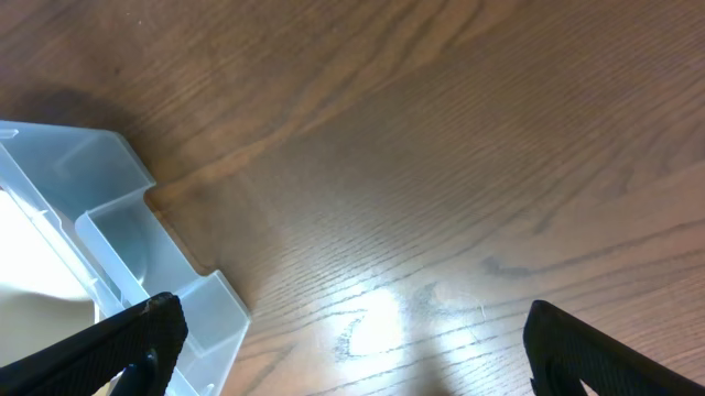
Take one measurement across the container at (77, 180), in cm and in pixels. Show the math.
Actual size ≈ 24.2 cm
Opposite edges: (31, 124), (229, 369)
Apparent size = sqrt((229 - 31)^2 + (369 - 124)^2) = 315 px
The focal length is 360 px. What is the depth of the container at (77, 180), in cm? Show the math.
Depth = focal length * actual size / apparent size = 360 * 24.2 / 315 = 27.7 cm
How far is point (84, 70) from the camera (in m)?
0.326
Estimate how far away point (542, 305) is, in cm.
8.5
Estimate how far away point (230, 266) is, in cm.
35.2
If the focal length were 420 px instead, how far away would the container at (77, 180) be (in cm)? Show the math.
Depth = focal length * actual size / apparent size = 420 * 24.2 / 315 = 32.3 cm
